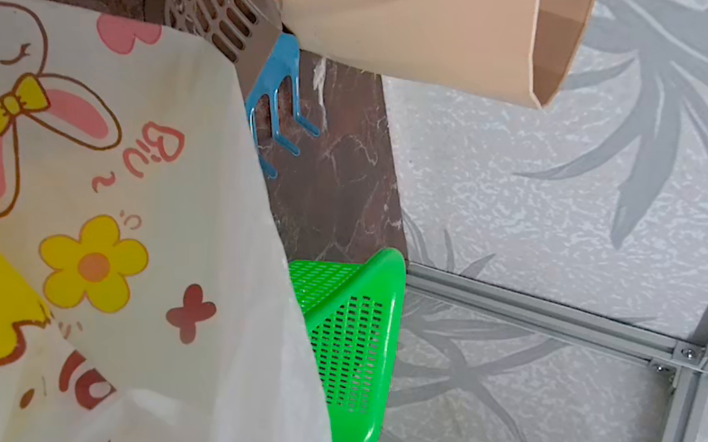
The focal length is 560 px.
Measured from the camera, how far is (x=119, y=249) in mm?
175

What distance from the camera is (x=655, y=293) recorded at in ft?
2.67

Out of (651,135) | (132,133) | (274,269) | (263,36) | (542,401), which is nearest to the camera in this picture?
(274,269)

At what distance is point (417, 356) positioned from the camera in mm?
909

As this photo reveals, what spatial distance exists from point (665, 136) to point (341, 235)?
1.013 ft

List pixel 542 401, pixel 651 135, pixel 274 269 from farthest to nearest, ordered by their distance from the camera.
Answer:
pixel 542 401 > pixel 651 135 > pixel 274 269

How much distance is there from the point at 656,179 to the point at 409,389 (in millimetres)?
398

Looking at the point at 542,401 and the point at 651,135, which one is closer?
the point at 651,135

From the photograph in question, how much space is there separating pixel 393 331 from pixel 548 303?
397 millimetres

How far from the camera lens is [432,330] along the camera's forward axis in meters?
0.93

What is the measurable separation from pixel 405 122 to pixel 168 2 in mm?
463

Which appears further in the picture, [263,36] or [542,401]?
[542,401]

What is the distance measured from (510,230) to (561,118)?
0.20m

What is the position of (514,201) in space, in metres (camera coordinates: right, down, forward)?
(0.184, -0.017, 0.783)

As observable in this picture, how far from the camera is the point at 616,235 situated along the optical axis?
2.508 ft

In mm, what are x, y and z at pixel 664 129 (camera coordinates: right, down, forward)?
(273, -75, 638)

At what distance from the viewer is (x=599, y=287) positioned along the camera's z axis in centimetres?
84.2

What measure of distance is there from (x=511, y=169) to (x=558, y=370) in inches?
11.72

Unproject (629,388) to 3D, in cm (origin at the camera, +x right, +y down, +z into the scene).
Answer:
(34.2, 21.2, 84.6)

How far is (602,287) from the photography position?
840 mm

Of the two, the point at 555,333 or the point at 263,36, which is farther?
the point at 555,333

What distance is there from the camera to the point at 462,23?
366 millimetres

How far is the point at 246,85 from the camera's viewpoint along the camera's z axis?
1.282 ft
